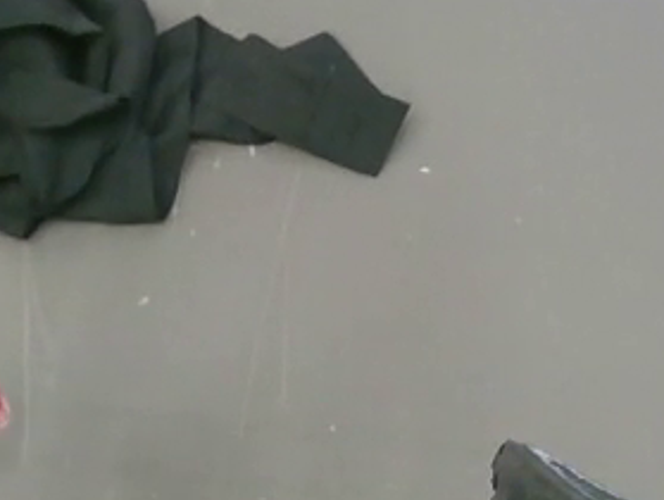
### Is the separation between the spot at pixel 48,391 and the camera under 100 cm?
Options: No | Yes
Yes

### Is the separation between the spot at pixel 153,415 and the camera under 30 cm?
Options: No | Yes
No

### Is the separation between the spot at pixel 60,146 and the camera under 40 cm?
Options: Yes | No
No

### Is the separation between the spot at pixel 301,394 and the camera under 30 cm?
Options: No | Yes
No

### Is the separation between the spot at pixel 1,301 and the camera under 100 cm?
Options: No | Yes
Yes

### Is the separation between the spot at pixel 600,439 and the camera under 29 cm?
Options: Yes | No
No

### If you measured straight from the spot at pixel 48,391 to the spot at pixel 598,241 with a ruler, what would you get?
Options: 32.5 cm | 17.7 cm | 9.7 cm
32.5 cm

